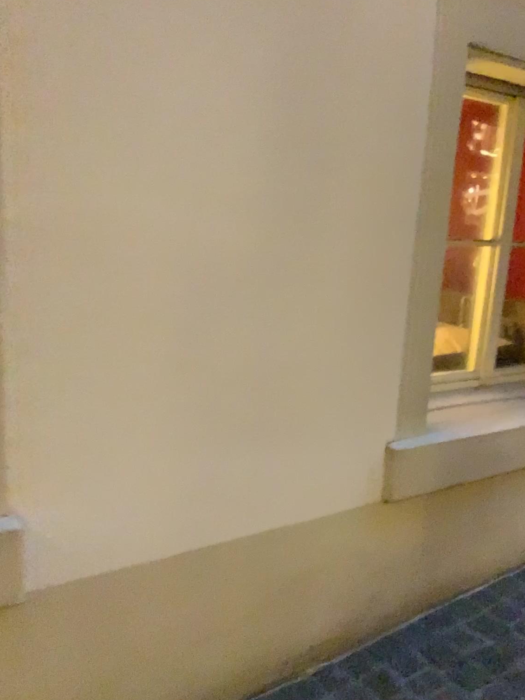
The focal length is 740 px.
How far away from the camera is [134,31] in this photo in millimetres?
1386

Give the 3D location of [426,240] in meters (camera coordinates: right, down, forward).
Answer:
(0.43, -0.29, 1.94)

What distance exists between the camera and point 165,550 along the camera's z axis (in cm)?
163

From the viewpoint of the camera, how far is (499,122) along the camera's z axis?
7.73 feet

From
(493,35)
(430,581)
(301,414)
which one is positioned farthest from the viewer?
(430,581)

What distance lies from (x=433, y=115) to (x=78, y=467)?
1.22 metres

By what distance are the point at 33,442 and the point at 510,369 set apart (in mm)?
1886

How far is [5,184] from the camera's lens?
1.31 metres

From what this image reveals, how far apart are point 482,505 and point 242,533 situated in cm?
90

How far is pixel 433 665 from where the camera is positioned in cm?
195

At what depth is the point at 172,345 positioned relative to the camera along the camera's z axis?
5.11ft

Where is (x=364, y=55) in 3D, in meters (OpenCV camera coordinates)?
(0.23, -0.67, 1.71)

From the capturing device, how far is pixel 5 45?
1271 millimetres

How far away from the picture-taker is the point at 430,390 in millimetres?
2349

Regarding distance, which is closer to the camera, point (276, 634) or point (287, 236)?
point (287, 236)

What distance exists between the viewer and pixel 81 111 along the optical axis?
136 cm

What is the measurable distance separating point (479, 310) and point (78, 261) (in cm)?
152

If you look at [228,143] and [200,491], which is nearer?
[228,143]

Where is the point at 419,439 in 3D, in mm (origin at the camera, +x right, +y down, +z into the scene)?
(442, 250, 2066)

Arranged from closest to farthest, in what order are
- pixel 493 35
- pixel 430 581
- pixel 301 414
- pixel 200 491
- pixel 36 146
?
1. pixel 36 146
2. pixel 200 491
3. pixel 301 414
4. pixel 493 35
5. pixel 430 581

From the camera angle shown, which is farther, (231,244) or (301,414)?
(301,414)

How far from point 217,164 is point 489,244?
4.17 feet

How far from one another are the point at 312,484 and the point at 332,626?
0.44 m
